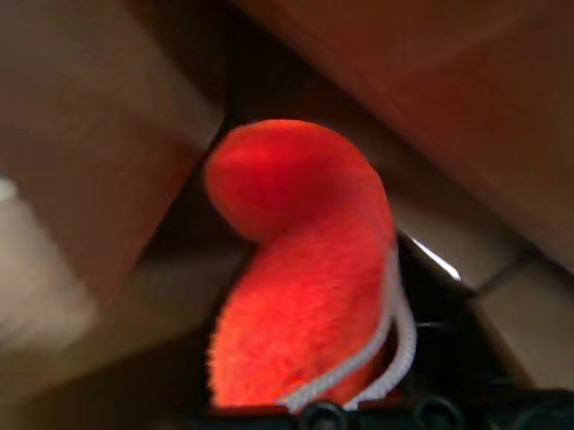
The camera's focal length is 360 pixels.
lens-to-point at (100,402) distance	2.5 inches
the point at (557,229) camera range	3.7 inches
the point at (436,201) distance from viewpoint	3.6 inches
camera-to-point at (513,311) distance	3.3 inches
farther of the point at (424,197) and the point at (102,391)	the point at (424,197)
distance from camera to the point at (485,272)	3.5 inches
